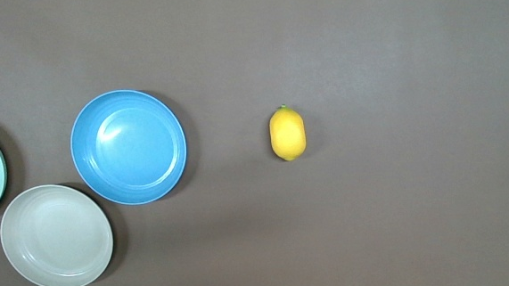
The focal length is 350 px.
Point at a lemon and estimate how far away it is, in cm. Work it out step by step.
Pixel: (286, 122)
Opposite edges: (283, 105), (291, 160)
Apparent size = √((291 - 283)² + (160 - 105)²) = 56 px
True size ≈ 9.2 cm
Distance from the camera = focal length · true size / apparent size = 350 · 9.2 / 56 = 57.5 cm
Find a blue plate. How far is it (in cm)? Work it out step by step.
Pixel: (127, 137)
Opposite edges: (71, 147), (185, 147)
Apparent size = 185 - 71 = 114 px
True size ≈ 19.7 cm
Distance from the camera = focal length · true size / apparent size = 350 · 19.7 / 114 = 60.5 cm
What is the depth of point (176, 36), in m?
0.585
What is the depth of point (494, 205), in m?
0.641
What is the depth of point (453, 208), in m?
0.642
